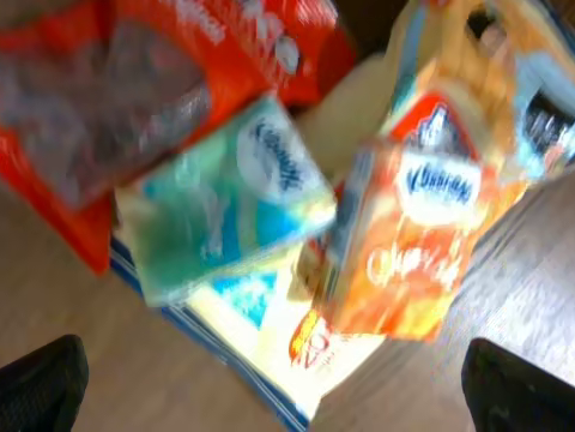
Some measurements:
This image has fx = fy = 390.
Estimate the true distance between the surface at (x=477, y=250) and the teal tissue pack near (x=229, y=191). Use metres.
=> Approximately 0.151 m
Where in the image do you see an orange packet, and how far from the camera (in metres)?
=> (x=419, y=228), 0.145 m
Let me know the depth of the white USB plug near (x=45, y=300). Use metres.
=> This photo doesn't show any white USB plug.
